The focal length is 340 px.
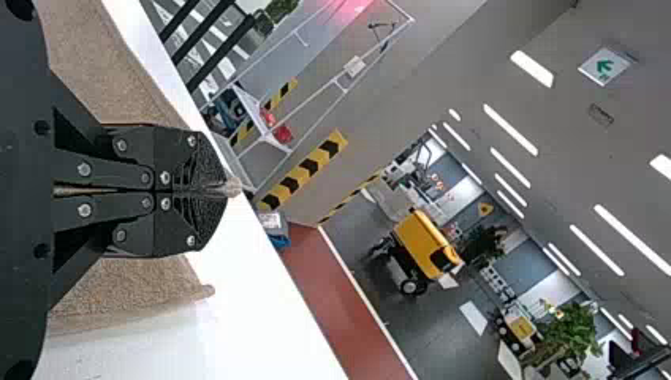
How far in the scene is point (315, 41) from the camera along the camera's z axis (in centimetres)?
254.2

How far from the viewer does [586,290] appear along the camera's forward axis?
9.52 meters

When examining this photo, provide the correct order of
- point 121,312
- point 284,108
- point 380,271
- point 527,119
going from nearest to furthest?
point 121,312 → point 284,108 → point 380,271 → point 527,119

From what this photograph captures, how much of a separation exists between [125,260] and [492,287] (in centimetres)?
1150.5

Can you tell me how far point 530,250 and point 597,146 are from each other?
7318mm

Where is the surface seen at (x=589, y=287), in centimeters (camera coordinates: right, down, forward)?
(689.2, 273.8, 942.9)

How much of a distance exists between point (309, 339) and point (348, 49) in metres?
2.31

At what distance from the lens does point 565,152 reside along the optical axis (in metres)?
4.74

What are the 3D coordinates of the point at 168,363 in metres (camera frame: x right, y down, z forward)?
(-0.126, 0.128, 0.250)

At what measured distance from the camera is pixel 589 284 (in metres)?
9.55

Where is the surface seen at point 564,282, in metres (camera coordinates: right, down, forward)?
(6.398, 2.694, 9.754)

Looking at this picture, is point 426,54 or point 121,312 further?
point 426,54

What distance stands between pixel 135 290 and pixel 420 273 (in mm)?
3926

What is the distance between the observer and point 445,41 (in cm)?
209.4

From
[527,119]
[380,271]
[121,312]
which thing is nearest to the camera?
[121,312]

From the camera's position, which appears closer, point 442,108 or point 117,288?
point 117,288

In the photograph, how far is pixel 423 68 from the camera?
216.9 centimetres

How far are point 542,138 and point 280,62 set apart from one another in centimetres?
426.5

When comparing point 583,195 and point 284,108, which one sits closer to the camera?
point 284,108

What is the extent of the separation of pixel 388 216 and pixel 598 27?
479.6 cm

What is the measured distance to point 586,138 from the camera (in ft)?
12.90

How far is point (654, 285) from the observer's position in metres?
5.67

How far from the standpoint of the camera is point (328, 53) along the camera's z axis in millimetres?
2495
